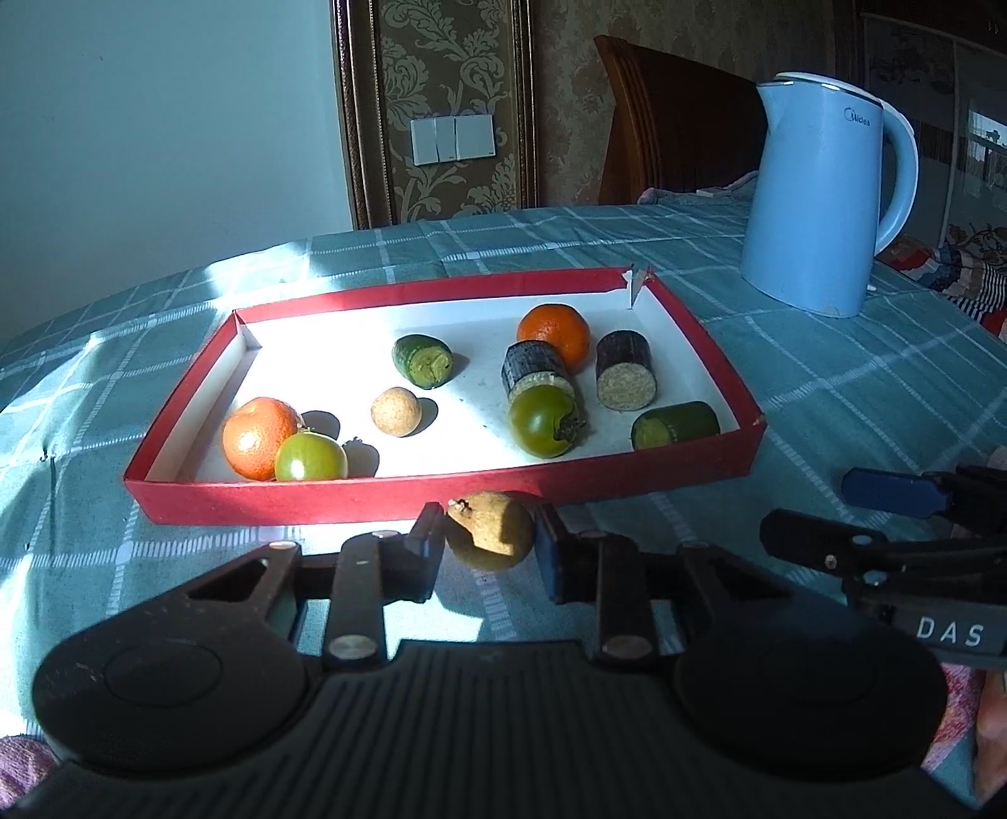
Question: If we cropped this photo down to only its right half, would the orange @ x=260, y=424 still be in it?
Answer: no

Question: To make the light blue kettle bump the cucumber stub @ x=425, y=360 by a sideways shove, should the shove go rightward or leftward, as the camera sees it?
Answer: leftward

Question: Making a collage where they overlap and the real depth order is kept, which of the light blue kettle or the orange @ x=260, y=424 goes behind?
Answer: the light blue kettle

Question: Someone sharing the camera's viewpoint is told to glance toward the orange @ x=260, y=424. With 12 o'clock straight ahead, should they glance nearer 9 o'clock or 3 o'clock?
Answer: 9 o'clock

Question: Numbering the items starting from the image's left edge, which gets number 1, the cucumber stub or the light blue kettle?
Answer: the cucumber stub

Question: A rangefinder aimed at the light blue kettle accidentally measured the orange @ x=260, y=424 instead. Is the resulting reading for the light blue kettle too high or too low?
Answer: too low

